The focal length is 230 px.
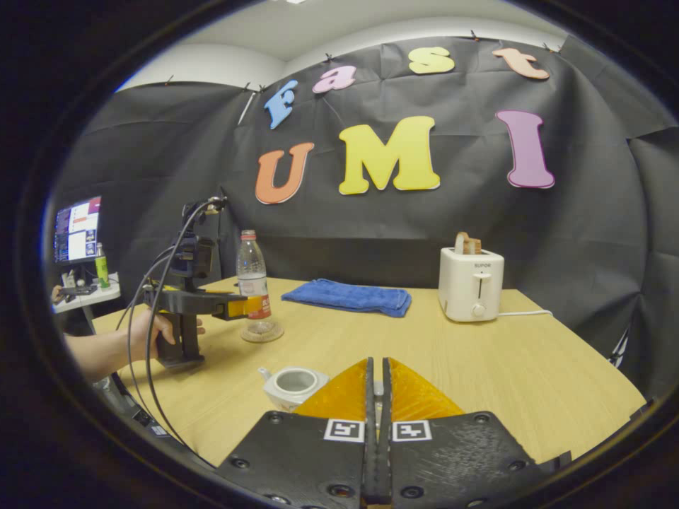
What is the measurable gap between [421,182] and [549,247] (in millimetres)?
467

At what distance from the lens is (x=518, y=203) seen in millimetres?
478

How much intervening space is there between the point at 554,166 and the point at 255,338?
914 mm

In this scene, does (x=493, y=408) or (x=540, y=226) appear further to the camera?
(x=540, y=226)

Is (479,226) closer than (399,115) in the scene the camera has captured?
Yes

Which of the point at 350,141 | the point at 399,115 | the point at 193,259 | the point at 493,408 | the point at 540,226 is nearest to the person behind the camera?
the point at 493,408

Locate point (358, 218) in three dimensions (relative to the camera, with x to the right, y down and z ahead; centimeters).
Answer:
(6.3, -14.0, 77.1)

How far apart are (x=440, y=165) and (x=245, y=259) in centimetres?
62.1

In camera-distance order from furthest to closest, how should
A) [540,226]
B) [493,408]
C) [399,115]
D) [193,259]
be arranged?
[399,115] → [540,226] → [193,259] → [493,408]

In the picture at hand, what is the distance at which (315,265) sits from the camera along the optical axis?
2.857 feet

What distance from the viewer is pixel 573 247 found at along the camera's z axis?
0.386m

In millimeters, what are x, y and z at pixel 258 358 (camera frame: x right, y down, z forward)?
(-147, 195, 333)

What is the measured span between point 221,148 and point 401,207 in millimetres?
1162

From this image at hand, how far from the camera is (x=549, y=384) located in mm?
146

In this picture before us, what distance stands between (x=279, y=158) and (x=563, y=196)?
3.764ft

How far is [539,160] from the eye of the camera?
399 mm

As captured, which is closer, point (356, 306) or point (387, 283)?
point (356, 306)

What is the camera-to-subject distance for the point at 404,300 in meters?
0.565

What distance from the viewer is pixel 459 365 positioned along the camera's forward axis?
0.871 ft

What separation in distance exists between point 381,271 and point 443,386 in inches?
21.18

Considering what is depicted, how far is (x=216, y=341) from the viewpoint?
38.1 cm

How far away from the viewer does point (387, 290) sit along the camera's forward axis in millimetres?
658

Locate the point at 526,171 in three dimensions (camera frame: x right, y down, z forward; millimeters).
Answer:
(510, -281, 433)
